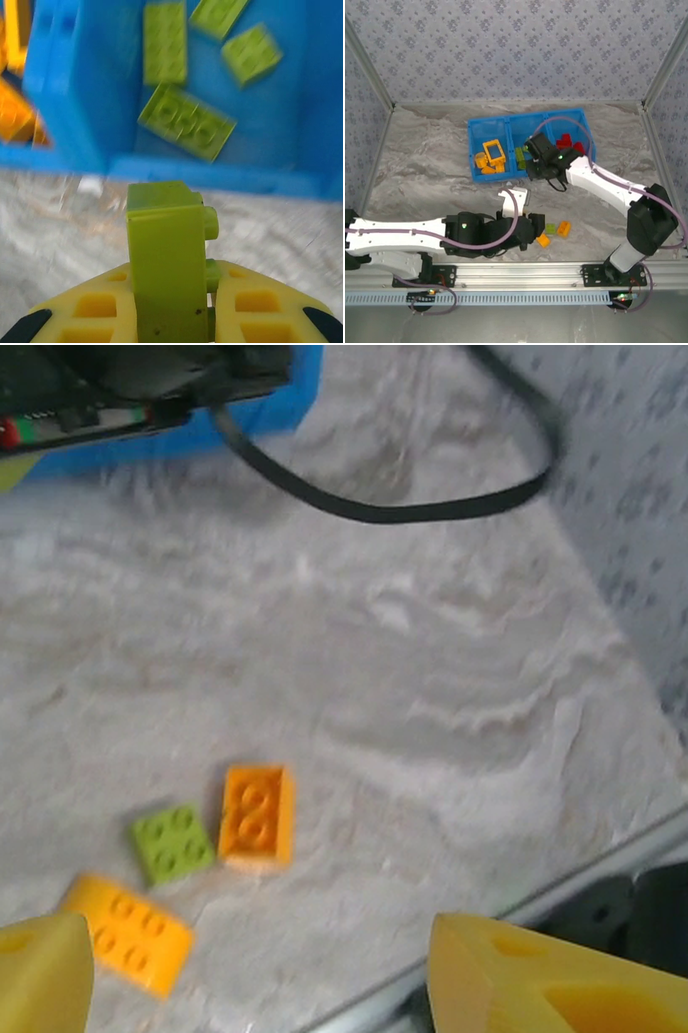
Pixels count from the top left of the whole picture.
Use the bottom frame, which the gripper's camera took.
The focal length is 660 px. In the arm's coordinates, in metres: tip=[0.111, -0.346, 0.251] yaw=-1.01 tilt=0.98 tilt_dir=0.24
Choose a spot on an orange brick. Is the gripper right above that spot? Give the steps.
Orange brick: pixel (254, 811)
Where the gripper would land: (33, 1003)
Gap right in the picture ≈ 0.091 m
Gap up in the picture ≈ 0.090 m
Picture right, in the arm's axes = (cos(yaw), sin(yaw)) = (cos(-1.01), sin(-1.01)) = (0.532, -0.847)
Picture up, in the arm's axes = (-sin(yaw), cos(yaw)) = (0.847, 0.532)
Move = gap right · picture right + gap up · picture up = 0.091 · (0.532, -0.847) + 0.090 · (0.847, 0.532) = (0.125, -0.029) m
Target = tip + move = (0.111, -0.346) + (0.125, -0.029) = (0.236, -0.375) m
Distance to move = √(0.125² + (-0.029)²) = 0.128 m
Lined up (within 0.02 m)? 0.128 ≥ 0.02, so no
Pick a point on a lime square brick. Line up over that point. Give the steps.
Lime square brick: pixel (170, 840)
Where the gripper would land: (33, 1003)
Gap right in the picture ≈ 0.050 m
Gap up in the picture ≈ 0.072 m
Picture right, in the arm's axes = (cos(yaw), sin(yaw)) = (cos(-1.01), sin(-1.01)) = (0.532, -0.847)
Picture up, in the arm's axes = (-sin(yaw), cos(yaw)) = (0.847, 0.532)
Move = gap right · picture right + gap up · picture up = 0.050 · (0.532, -0.847) + 0.072 · (0.847, 0.532) = (0.088, -0.004) m
Target = tip + move = (0.111, -0.346) + (0.088, -0.004) = (0.199, -0.350) m
Distance to move = √(0.088² + (-0.004)²) = 0.088 m
Lined up before the move (within 0.02 m)? 0.088 ≥ 0.02, so no
